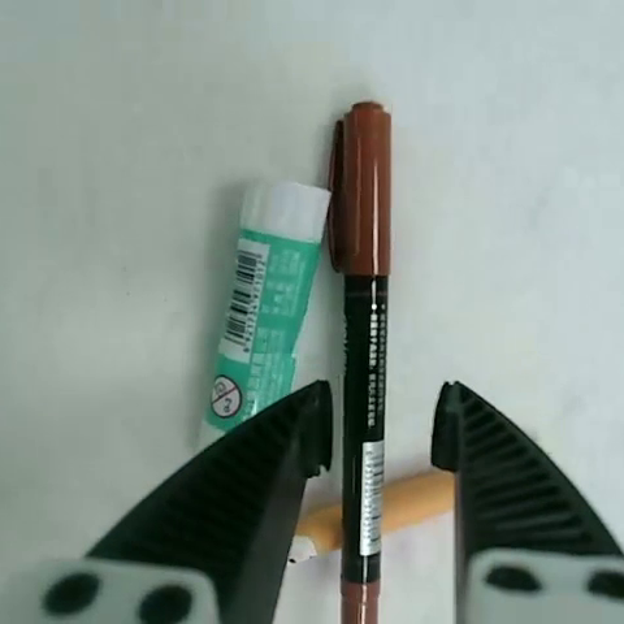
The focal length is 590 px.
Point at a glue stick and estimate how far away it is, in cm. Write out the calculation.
Position in the image: (259, 320)
Edges: (226, 310), (303, 324)
Size in pixels = sqrt((303 - 226)**2 + (324 - 310)**2) = 78 px
Real size ~ 1.9 cm
Depth = focal length * real size / size in pixels = 590 * 1.9 / 78 = 14.4 cm
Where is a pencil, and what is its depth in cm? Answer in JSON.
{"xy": [407, 501], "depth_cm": 16.2}
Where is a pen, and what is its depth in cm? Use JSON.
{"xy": [364, 298], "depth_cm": 14.3}
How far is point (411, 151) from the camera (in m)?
0.157
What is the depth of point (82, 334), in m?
0.160
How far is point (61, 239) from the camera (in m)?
0.154
